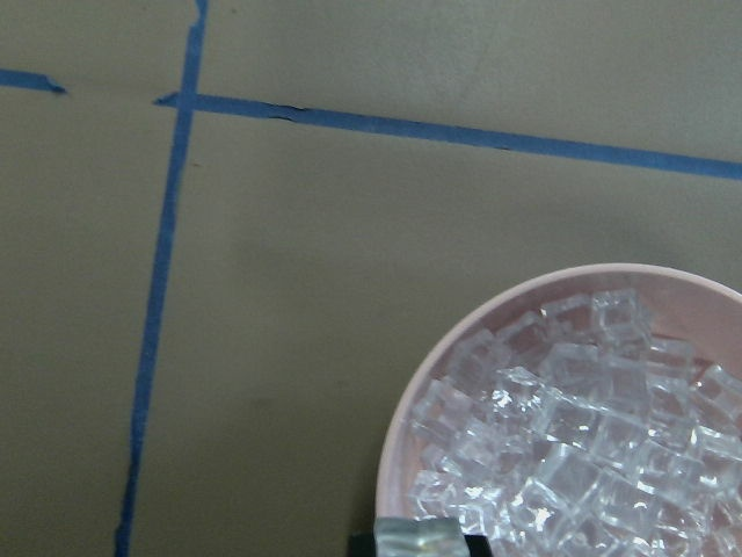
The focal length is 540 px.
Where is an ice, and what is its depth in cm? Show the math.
Position in the image: (400, 536)
Edges: (375, 537), (463, 537)
Size in pixels = 463 - 375 = 88 px
Real size ≈ 2.3 cm
Distance from the camera = focal length · real size / size in pixels = 540 · 2.3 / 88 = 14.1 cm
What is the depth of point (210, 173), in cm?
32.2
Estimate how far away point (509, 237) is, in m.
0.319
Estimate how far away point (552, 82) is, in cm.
32.2
